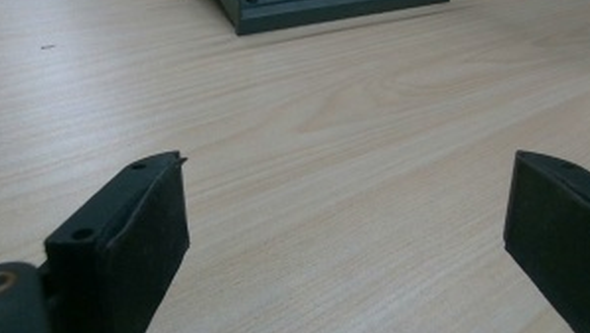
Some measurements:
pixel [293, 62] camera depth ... 29.0 cm.
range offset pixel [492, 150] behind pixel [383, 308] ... 7.7 cm.
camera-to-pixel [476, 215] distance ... 19.3 cm.
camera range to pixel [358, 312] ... 15.3 cm.
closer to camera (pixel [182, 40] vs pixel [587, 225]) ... Pixel [587, 225].
